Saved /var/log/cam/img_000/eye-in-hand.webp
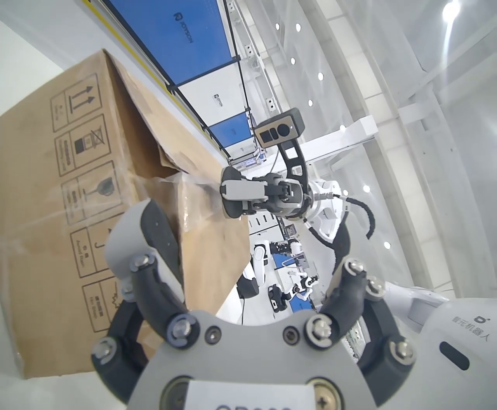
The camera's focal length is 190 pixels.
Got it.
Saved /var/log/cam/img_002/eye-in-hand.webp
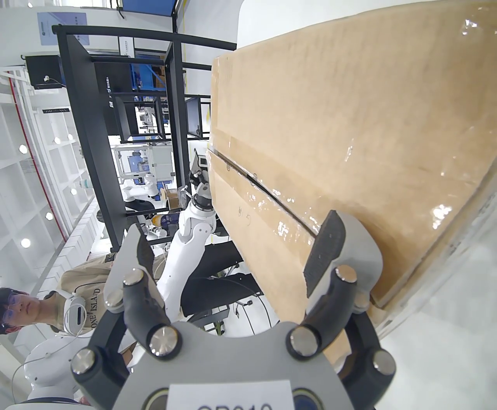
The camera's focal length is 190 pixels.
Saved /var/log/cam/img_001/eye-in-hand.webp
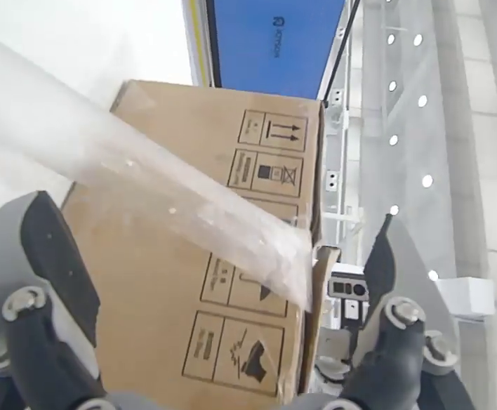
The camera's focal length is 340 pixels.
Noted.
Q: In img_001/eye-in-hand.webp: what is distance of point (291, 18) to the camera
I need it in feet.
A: 7.7 feet.
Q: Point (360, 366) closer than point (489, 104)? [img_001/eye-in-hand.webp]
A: Yep.
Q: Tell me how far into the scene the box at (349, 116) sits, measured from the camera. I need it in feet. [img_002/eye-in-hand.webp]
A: 0.3 feet.
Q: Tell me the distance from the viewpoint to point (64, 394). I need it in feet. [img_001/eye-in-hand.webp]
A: 0.2 feet.
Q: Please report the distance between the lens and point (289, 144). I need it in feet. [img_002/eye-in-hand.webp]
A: 0.5 feet.
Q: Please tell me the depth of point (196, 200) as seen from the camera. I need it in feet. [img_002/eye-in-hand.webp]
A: 1.6 feet.
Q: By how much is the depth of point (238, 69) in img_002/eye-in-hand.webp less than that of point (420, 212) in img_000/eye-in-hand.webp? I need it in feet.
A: 13.8 feet.
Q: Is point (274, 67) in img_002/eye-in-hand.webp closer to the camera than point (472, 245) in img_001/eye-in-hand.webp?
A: Yep.
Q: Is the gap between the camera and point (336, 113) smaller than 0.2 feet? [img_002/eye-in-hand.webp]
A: Nope.
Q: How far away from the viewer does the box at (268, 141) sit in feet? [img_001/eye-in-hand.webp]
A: 0.8 feet.
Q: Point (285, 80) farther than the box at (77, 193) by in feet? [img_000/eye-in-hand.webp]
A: 19.6 feet.
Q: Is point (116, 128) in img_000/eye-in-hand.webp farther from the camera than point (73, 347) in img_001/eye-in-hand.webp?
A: Yep.
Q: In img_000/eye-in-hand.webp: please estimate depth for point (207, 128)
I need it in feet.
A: 12.0 feet.
